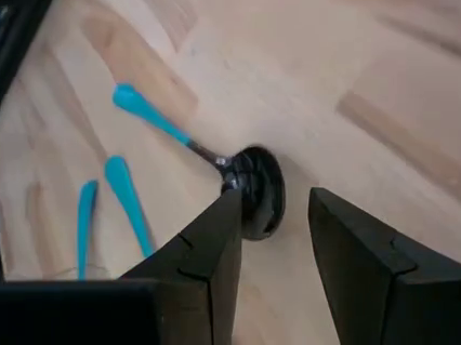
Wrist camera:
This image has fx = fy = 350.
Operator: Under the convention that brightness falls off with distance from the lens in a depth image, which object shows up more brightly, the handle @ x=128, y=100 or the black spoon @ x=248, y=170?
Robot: The black spoon
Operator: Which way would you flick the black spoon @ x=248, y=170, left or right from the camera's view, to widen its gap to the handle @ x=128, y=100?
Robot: Right
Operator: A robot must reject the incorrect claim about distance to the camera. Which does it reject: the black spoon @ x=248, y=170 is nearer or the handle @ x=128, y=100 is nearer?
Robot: The handle is nearer
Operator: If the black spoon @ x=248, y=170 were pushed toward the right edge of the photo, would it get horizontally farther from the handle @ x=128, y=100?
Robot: Yes
